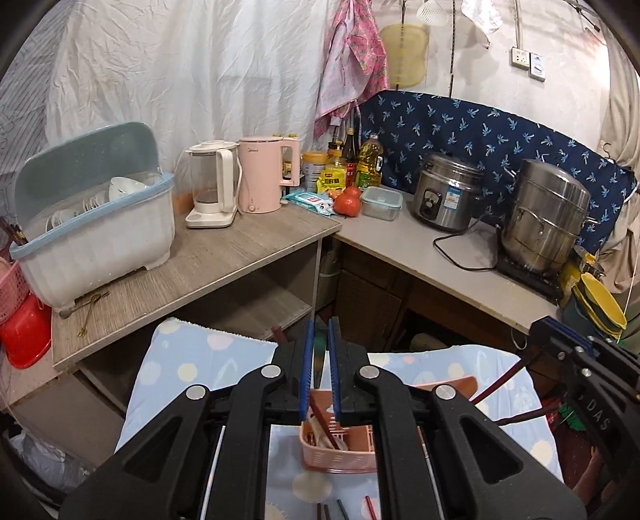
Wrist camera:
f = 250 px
Of pixel x=132, y=156 and pixel x=387, y=61, which one is farther from the camera? Answer: pixel x=387, y=61
Of pixel x=397, y=107 and pixel x=183, y=375, which one is farther from the camera? Answer: pixel x=397, y=107
Of pixel x=423, y=377 and pixel x=175, y=149, which one is farther from the camera? Answer: pixel x=175, y=149
More than 0.6 m between the camera and pixel x=310, y=168? (Y/N) Answer: Y.
How far is pixel x=132, y=156 away from pixel x=175, y=149 in metres? Roughly is fine. Answer: 0.19
